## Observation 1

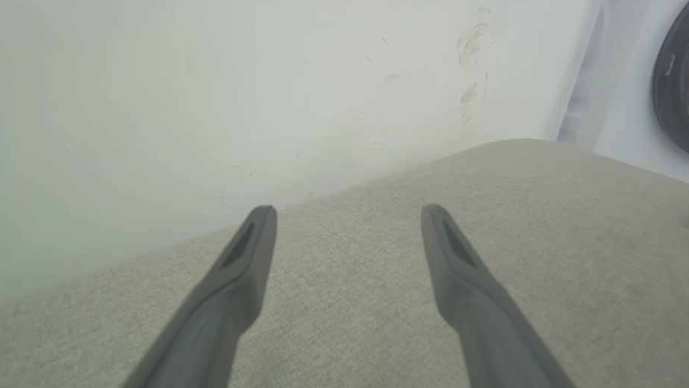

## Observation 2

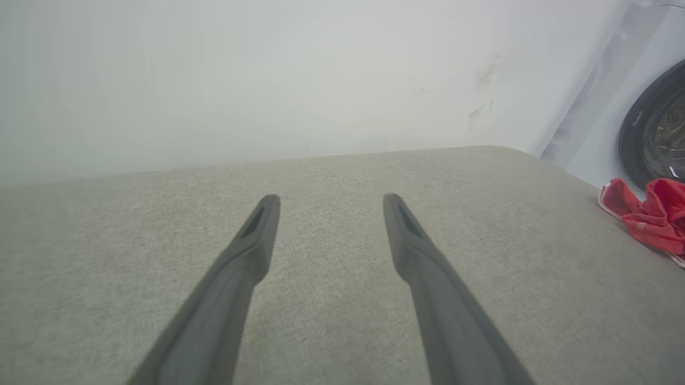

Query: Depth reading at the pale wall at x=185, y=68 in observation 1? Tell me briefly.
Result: Around 15 in.
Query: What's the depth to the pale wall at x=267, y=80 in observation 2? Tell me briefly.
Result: Approximately 18 in.
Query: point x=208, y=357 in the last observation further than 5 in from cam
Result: No
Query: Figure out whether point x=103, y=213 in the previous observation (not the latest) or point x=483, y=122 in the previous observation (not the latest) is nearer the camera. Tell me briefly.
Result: I'd say point x=103, y=213 in the previous observation (not the latest).
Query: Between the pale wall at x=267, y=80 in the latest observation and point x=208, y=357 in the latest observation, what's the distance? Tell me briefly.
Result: Looks like 18 in.
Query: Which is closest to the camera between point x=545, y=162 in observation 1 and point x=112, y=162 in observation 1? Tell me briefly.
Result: The closer one is point x=112, y=162 in observation 1.
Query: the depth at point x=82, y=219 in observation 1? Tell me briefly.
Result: Maybe 14 in.
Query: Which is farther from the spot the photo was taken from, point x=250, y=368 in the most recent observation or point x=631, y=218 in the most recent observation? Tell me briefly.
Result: Farther: point x=631, y=218 in the most recent observation
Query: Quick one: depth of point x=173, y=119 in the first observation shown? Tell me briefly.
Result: 15 in, roughly.
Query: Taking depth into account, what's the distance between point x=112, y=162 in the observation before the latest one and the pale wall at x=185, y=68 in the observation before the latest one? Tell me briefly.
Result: Straight line: 5 in.
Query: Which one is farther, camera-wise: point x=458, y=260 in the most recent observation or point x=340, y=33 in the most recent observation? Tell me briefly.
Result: Point x=340, y=33 in the most recent observation sits farther back.
